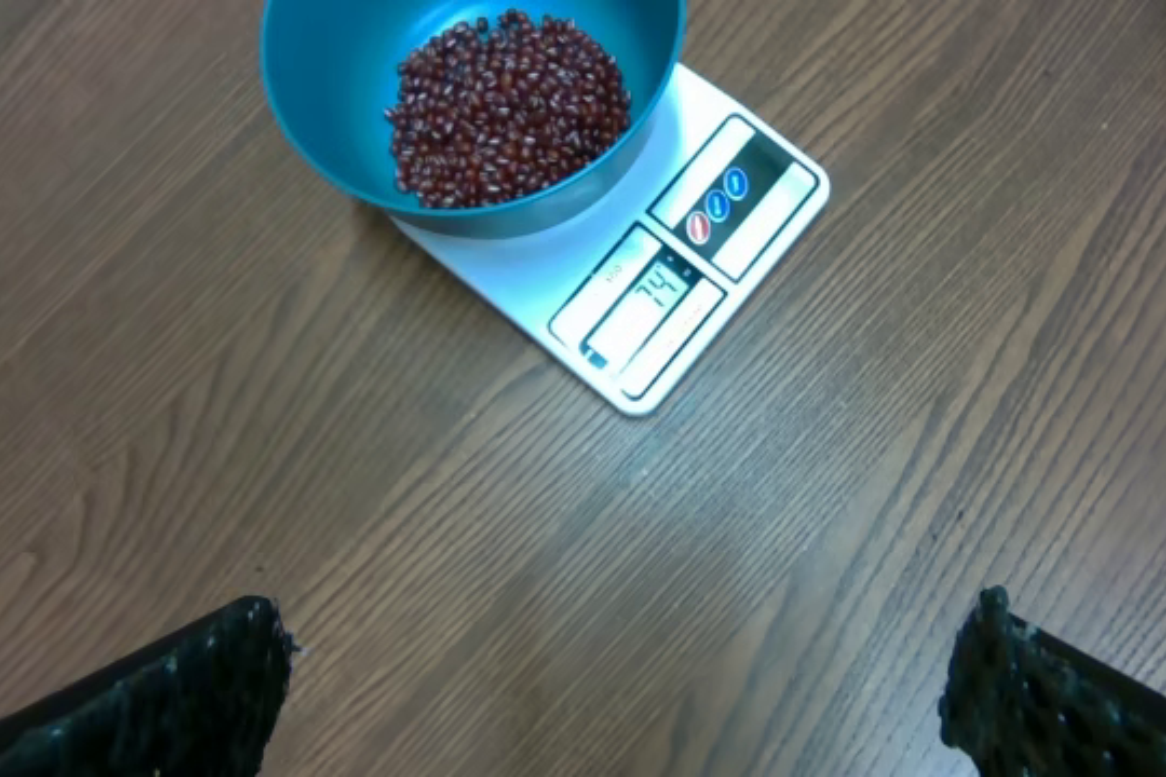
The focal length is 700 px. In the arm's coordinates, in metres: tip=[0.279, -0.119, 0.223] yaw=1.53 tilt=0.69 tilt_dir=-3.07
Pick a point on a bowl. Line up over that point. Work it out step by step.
Bowl: at (305, 98)
Where the gripper would land: (670, 579)
Offset right in the picture ≈ -0.146 m
Offset up in the picture ≈ 0.191 m
Picture right, in the arm's axes = (cos(yaw), sin(yaw)) = (cos(1.53), sin(1.53)) = (0.041, 0.999)
Picture up, in the arm's axes = (-sin(yaw), cos(yaw)) = (-0.999, 0.041)
Move = offset right × picture right + offset up × picture up = -0.146 × (0.041, 0.999) + 0.191 × (-0.999, 0.041) = (-0.197, -0.138) m
Target = tip + move = (0.279, -0.119) + (-0.197, -0.138) = (0.082, -0.257) m
Length of the move = √((-0.197)² + (-0.138)²) = 0.241 m
Lined up to begin with (within 0.02 m)? 0.241 ≥ 0.02, so no
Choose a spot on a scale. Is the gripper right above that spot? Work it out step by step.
Scale: at (679, 281)
Where the gripper would land: (670, 579)
Offset right in the picture ≈ 0.004 m
Offset up in the picture ≈ 0.136 m
Picture right, in the arm's axes = (cos(yaw), sin(yaw)) = (cos(1.53), sin(1.53)) = (0.041, 0.999)
Picture up, in the arm's axes = (-sin(yaw), cos(yaw)) = (-0.999, 0.041)
Move = offset right × picture right + offset up × picture up = 0.004 × (0.041, 0.999) + 0.136 × (-0.999, 0.041) = (-0.136, 0.010) m
Target = tip + move = (0.279, -0.119) + (-0.136, 0.010) = (0.143, -0.109) m
Length of the move = √((-0.136)² + 0.010²) = 0.136 m
Lined up (within 0.02 m)? 0.136 ≥ 0.02, so no
